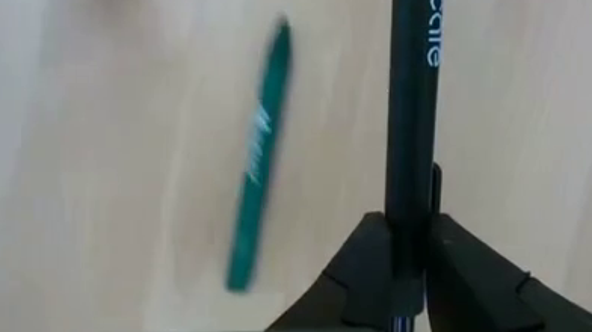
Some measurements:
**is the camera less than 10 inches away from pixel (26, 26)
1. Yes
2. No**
1. Yes

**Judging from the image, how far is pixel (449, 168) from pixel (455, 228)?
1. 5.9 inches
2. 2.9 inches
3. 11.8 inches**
2. 2.9 inches

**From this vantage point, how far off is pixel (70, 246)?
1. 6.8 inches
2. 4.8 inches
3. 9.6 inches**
1. 6.8 inches

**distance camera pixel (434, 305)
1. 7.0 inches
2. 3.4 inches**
2. 3.4 inches

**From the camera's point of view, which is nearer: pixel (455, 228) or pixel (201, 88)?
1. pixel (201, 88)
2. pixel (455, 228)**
2. pixel (455, 228)

